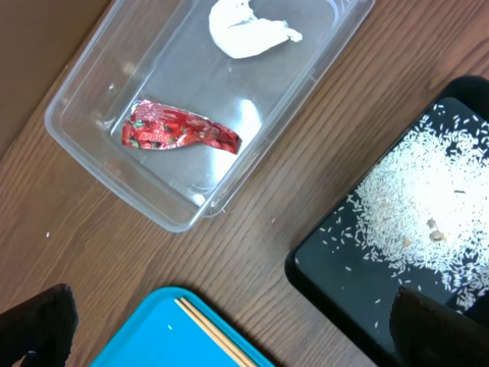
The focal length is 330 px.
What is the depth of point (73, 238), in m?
0.429
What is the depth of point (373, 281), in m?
0.356
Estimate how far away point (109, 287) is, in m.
0.418
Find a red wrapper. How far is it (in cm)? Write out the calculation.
Position in the image: (163, 127)
Edge pixels: (126, 121), (240, 140)
Apparent span = sqrt((240 - 126)**2 + (140 - 121)**2) = 116 px
Real span ~ 13.2 cm
Distance = focal length * real span / apparent span = 330 * 13.2 / 116 = 37.6 cm
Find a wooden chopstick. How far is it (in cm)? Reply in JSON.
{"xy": [201, 321], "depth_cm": 38.7}
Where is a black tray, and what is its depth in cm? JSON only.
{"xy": [317, 275], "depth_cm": 36.8}
